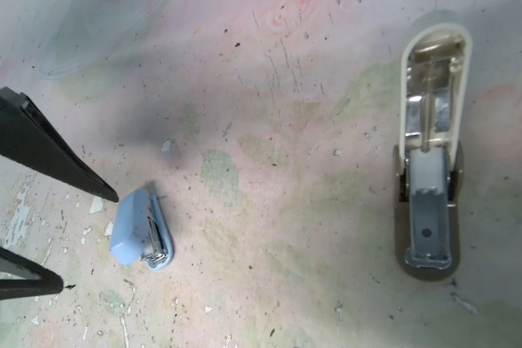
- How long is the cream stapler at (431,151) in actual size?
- approx. 14.6cm
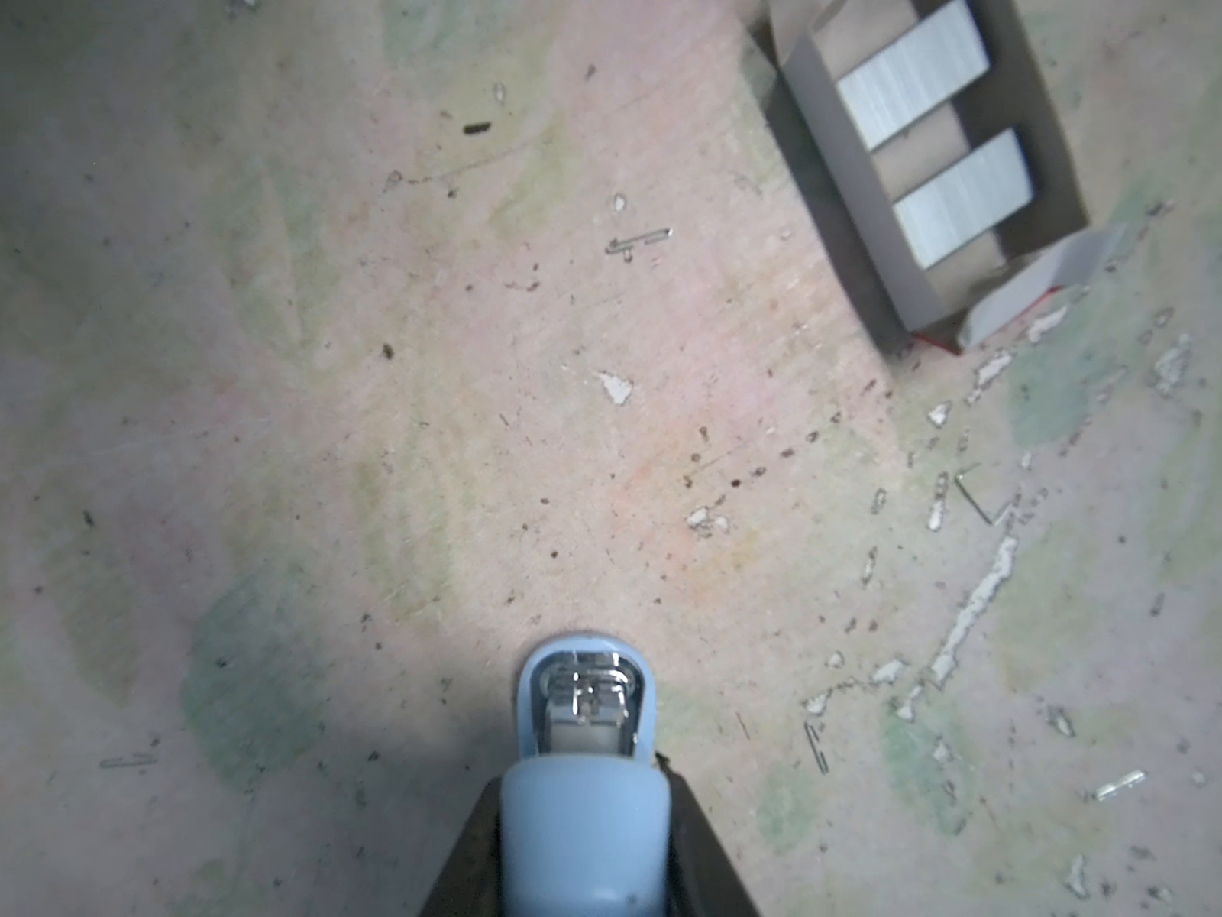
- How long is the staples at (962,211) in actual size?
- approx. 2.4cm
